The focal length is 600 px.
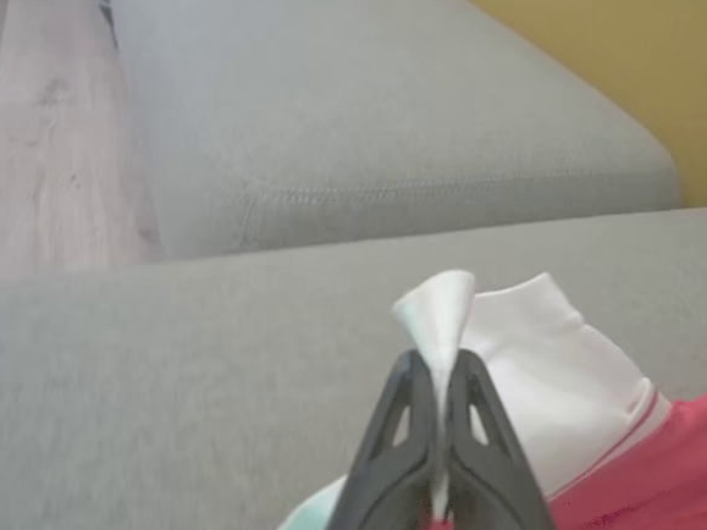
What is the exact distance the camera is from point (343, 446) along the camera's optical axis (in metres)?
0.251

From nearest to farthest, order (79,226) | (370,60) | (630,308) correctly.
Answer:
(630,308) < (370,60) < (79,226)

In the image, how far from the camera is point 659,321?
342 mm

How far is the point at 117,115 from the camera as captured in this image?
1.318 m

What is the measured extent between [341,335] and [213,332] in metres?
0.064

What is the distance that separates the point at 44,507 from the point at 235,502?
0.067 meters

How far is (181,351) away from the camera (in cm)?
29.7

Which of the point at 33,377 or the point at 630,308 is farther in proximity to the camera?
the point at 630,308

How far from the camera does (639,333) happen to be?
1.076 ft

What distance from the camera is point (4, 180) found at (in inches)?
42.76

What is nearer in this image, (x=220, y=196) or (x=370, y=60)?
(x=220, y=196)

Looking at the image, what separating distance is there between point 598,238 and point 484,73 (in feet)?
1.109

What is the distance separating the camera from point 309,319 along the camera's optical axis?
1.062ft

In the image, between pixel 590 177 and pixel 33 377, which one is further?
pixel 590 177

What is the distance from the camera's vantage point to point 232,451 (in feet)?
0.812

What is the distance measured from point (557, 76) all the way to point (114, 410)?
698 mm

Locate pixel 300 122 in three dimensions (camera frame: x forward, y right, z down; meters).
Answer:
(0.571, -0.046, -0.129)

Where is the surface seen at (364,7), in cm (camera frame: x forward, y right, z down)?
(83.4, 1.8, -34.2)

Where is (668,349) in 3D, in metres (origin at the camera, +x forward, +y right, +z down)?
(0.319, 0.180, 0.048)

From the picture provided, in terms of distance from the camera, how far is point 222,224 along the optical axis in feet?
1.742

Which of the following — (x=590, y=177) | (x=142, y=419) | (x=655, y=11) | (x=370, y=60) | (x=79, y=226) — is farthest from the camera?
(x=79, y=226)

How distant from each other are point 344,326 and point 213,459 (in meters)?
0.103

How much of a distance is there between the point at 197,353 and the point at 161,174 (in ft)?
1.359
